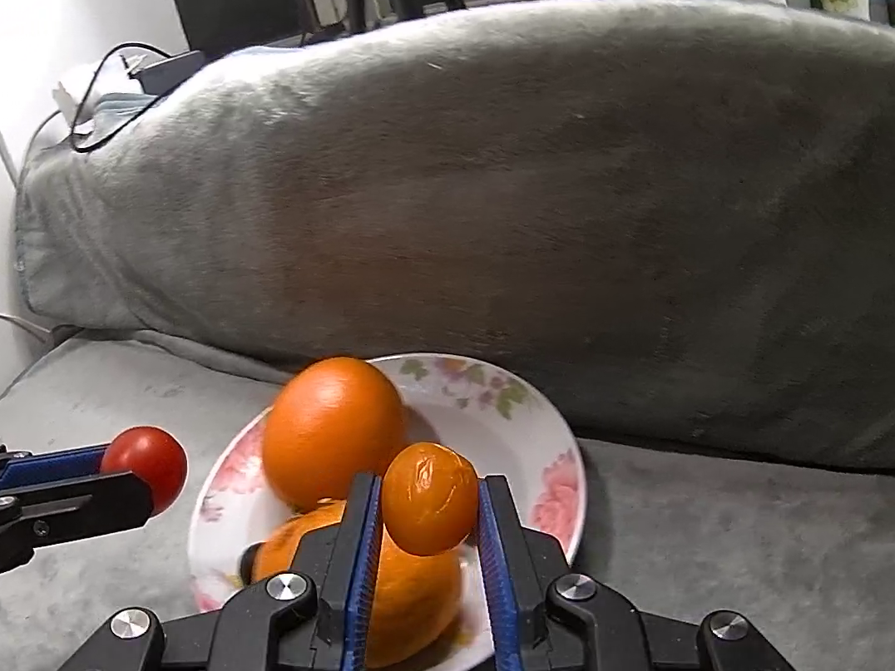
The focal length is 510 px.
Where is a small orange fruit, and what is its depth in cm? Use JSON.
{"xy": [431, 489], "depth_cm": 11.3}
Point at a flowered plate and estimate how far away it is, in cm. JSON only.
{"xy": [468, 407], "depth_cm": 25.5}
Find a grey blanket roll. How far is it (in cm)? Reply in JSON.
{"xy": [783, 234], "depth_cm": 14.7}
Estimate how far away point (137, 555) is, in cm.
24.6
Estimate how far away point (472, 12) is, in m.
0.17
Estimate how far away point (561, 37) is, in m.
0.14
